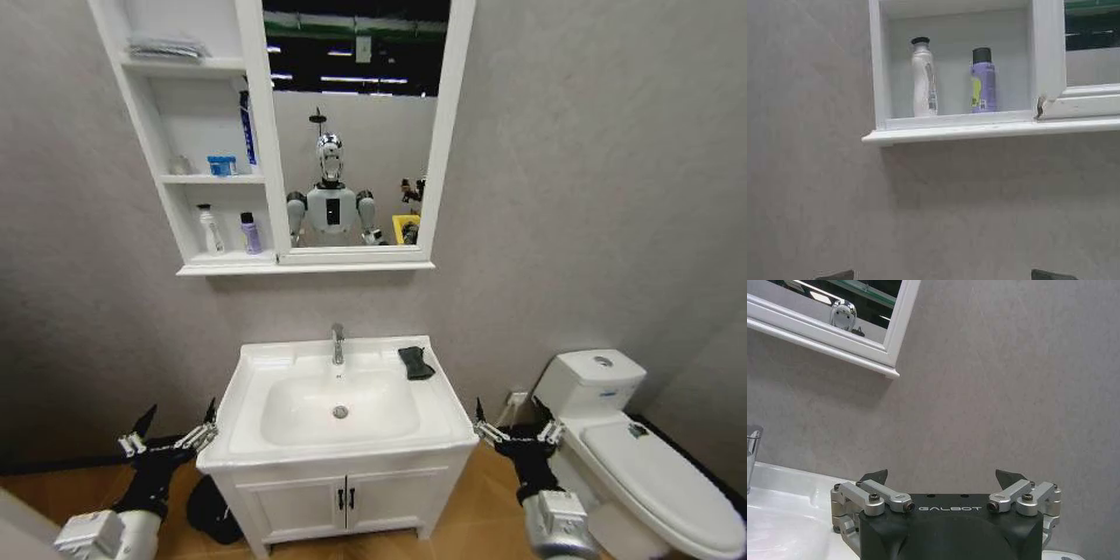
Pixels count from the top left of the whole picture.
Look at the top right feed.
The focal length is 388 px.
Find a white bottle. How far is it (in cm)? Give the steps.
Location: (922, 78)
Edges: (922, 36), (926, 116)
Span in the image = sqrt((926 - 922)^2 + (116 - 36)^2) = 80 px
Actual span: about 11.6 cm
Distance from the camera = focal length * actual span / span in the image = 388 * 11.6 / 80 = 56.3 cm
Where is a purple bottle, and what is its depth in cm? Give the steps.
Location: (983, 80)
Edges: (971, 80), (995, 79)
Span in the image = sqrt((995 - 971)^2 + (80 - 79)^2) = 24 px
Actual span: about 3.4 cm
Distance from the camera = focal length * actual span / span in the image = 388 * 3.4 / 24 = 55.0 cm
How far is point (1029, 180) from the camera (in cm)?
59.6
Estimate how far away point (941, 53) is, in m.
0.595
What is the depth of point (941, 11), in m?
0.572
